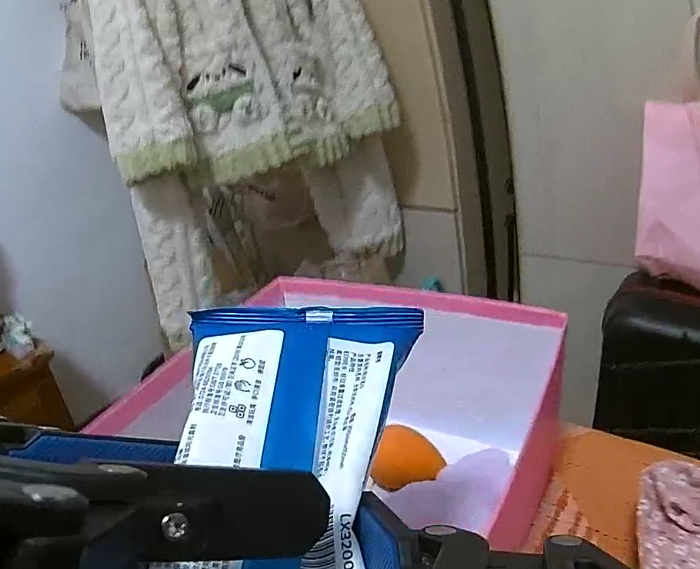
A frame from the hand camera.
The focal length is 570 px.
point-to-point distance the black suitcase at x=699, y=367–the spot at x=369, y=533: 30.9in
the spot at x=369, y=533-the spot at x=27, y=63 closer to camera: the spot at x=369, y=533
real distance the spot at x=196, y=24 to the spot at x=383, y=448: 30.4in
the black suitcase at x=699, y=367 camera distance: 28.2in
